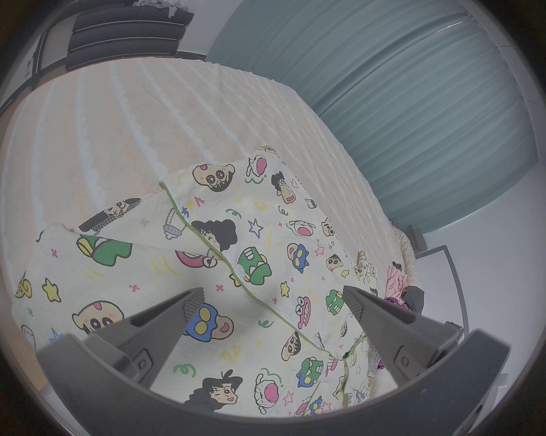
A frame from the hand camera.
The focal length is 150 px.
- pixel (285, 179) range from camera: 26.7 cm
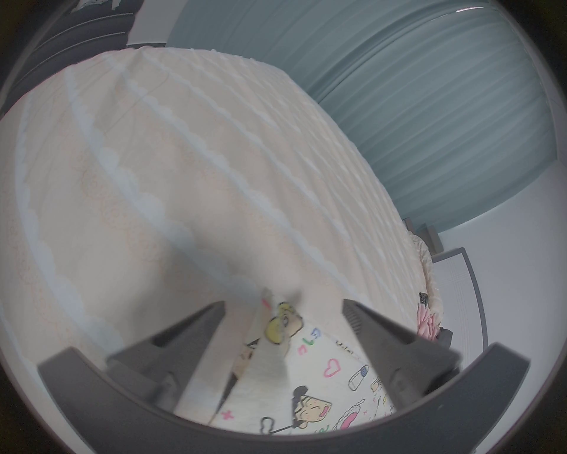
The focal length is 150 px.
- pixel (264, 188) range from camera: 15.9 cm
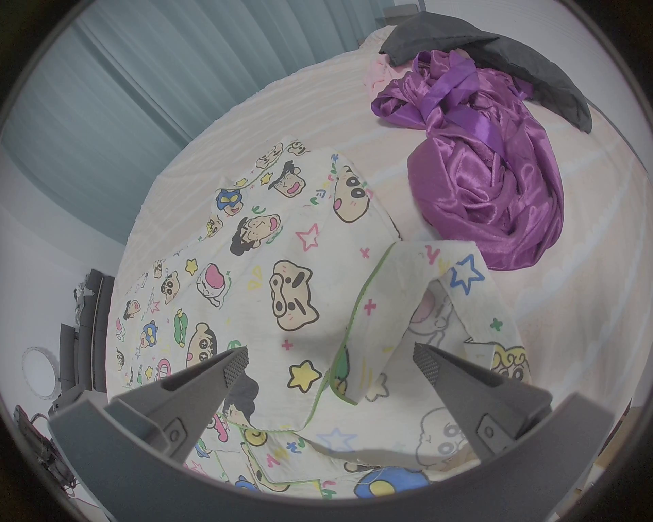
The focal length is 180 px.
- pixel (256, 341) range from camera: 12.5 cm
